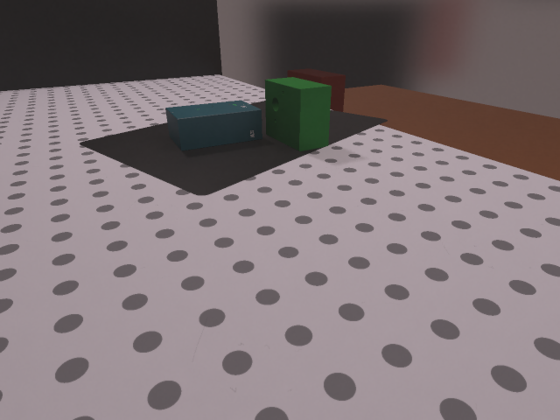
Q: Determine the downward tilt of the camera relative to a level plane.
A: 27 degrees.
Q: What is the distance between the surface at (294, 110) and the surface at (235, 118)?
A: 9.3 centimetres.
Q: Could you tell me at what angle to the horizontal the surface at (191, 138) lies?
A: 90 degrees.
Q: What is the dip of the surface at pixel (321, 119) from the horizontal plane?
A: 90 degrees.
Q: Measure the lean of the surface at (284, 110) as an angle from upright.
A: 0 degrees.
